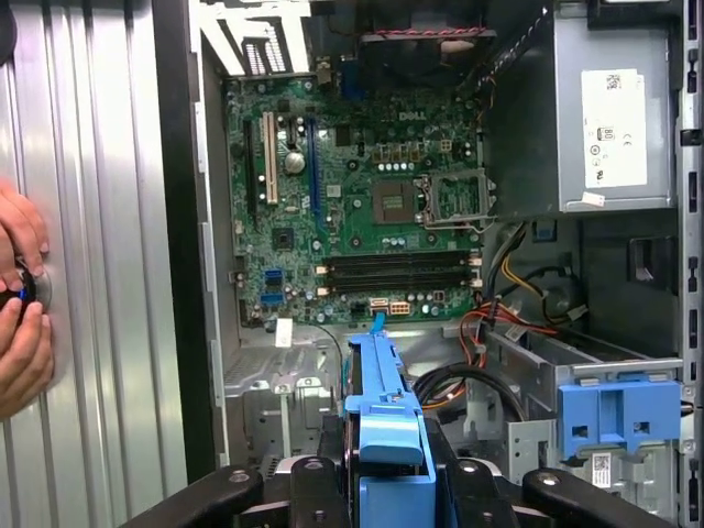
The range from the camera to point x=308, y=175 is four hundred twenty-five millimetres.
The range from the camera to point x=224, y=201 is four hundred nine millimetres.
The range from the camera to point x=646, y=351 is three hundred forty-four millimetres.
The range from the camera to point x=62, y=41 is four hundred twenty-four millimetres.
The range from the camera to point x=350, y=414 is one hundred forty-two millimetres.
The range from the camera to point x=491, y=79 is four hundred four millimetres.
